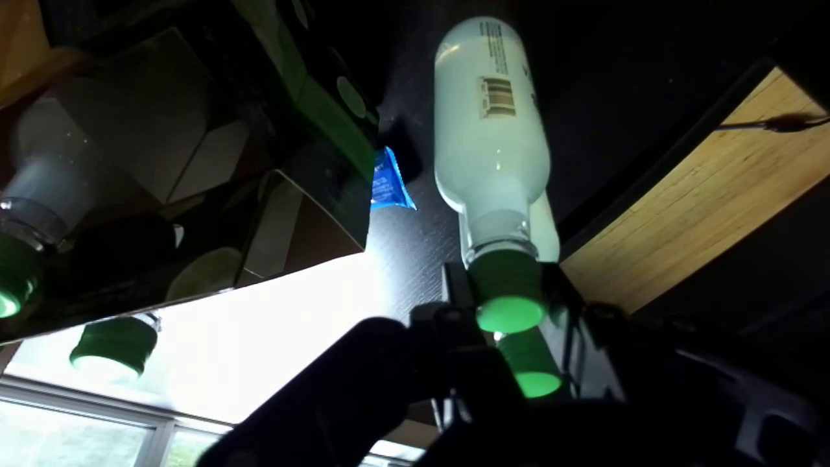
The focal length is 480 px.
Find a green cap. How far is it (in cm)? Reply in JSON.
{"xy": [506, 271], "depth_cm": 15.5}
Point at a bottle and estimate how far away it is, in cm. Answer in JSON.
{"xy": [491, 144], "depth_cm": 18.7}
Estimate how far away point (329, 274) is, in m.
0.40
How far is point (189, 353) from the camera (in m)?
0.49
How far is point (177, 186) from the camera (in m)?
0.19
